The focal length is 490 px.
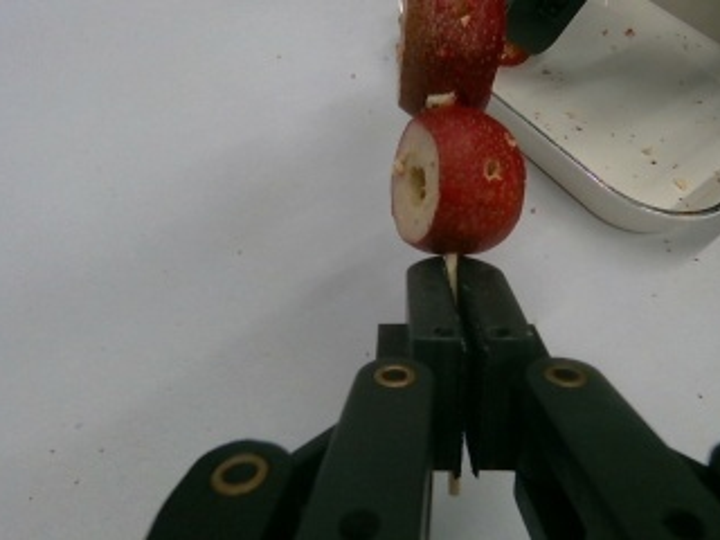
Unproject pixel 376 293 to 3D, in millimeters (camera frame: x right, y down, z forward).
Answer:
(5, 7, 147)

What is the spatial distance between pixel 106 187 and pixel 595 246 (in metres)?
0.162

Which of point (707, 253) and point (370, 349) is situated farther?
point (707, 253)

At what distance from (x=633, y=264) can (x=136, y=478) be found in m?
0.156

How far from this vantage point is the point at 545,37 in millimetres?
177

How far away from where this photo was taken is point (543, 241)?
0.520 ft

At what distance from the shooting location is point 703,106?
19.5 centimetres

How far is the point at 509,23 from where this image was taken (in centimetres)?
17.5

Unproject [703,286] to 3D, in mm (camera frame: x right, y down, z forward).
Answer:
(113, 6, 151)

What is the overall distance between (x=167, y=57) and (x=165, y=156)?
2.18 inches

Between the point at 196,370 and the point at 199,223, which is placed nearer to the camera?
the point at 196,370

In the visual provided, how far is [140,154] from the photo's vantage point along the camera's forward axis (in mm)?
174

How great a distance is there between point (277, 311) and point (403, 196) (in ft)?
0.199

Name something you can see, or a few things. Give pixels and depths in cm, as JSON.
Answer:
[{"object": "thin wooden skewer", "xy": [451, 268], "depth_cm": 9.7}]

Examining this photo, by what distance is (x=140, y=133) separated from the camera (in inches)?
7.05

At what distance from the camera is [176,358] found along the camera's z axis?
0.135 meters

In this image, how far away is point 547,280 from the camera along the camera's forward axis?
15.1 centimetres

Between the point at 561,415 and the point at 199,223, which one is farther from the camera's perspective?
the point at 199,223
